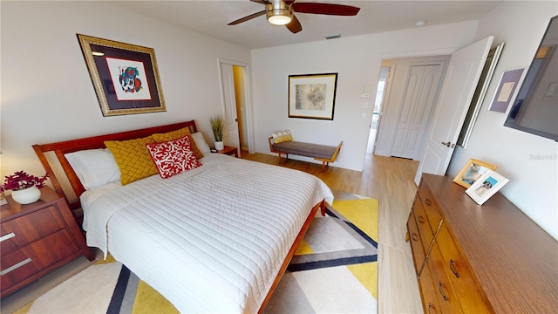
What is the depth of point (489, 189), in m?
1.243
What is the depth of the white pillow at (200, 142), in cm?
269.3
